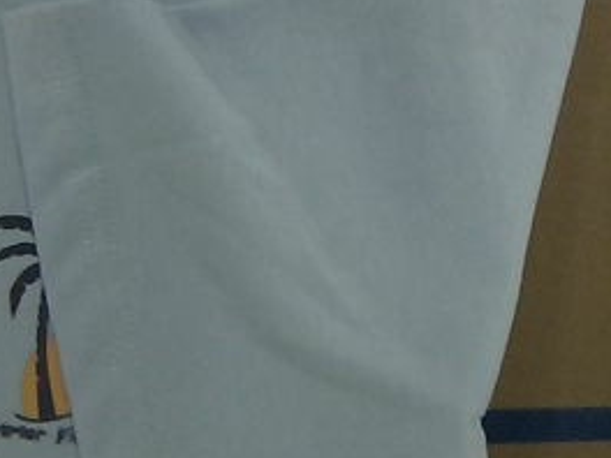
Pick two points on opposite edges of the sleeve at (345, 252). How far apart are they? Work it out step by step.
True size ~ 13.4 cm
Edges: (35, 225), (519, 268)
Size in pixels = sqrt((519 - 35)**2 + (268 - 225)**2) = 486 px
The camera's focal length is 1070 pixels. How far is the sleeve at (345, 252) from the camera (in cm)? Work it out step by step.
Depth = focal length * true size / size in pixels = 1070 * 13.4 / 486 = 29.5 cm
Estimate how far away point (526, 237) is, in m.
0.301
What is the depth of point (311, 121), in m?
0.302
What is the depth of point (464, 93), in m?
0.303
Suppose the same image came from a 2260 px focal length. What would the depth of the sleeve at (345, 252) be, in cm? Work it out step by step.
Depth = focal length * true size / size in pixels = 2260 * 13.4 / 486 = 62.3 cm
